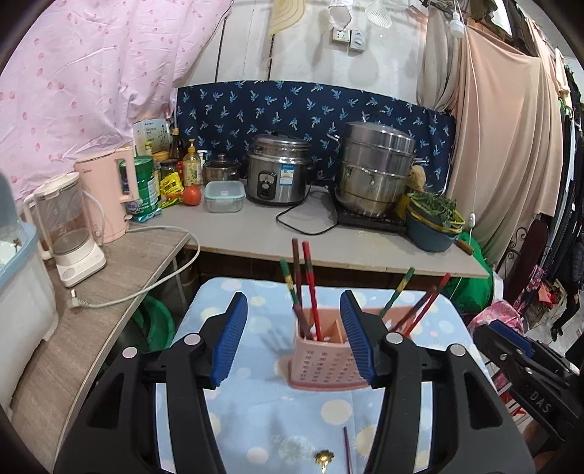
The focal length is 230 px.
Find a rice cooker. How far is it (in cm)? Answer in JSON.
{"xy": [277, 171], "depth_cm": 77.9}
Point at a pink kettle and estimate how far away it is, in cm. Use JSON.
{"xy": [106, 197], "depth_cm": 43.5}
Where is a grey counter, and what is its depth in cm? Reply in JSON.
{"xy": [329, 241], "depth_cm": 68.3}
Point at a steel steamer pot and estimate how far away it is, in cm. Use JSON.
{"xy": [376, 171], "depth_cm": 67.3}
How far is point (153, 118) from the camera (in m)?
0.813
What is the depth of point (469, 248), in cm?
72.5
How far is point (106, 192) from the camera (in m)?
0.433
